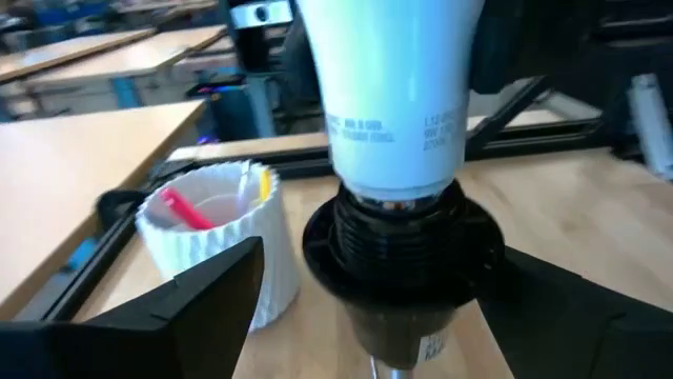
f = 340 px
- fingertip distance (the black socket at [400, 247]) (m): 0.032
